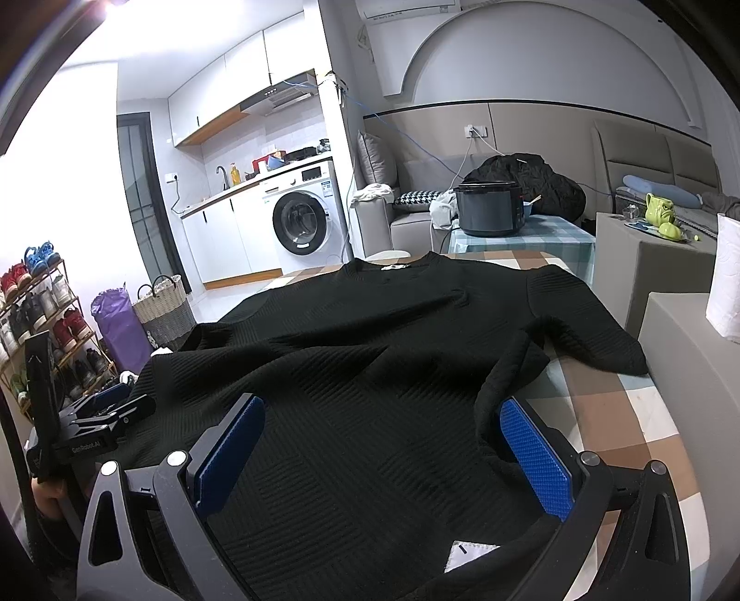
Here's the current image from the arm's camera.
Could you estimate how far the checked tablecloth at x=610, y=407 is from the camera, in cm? Approx. 19.6 centimetres.
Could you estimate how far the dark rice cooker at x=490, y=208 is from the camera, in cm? Approx. 104.6 centimetres.
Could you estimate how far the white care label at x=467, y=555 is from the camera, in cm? Approx. 13.2 centimetres.
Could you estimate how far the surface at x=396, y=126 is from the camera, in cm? Approx. 218.7 centimetres.
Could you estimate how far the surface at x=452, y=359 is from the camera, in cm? Approx. 25.3 centimetres.
